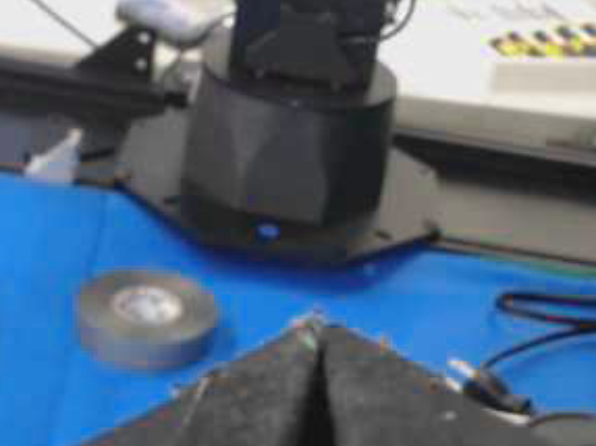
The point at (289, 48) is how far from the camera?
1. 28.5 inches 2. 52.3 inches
1.
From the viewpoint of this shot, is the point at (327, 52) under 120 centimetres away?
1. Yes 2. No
1.
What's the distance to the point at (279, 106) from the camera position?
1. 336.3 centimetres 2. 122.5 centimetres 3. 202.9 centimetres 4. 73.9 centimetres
4.
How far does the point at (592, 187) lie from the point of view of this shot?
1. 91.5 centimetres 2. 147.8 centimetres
1.
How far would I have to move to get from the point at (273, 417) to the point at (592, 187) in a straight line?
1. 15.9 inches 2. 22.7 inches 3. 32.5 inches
3.
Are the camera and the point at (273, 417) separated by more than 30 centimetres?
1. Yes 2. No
2.
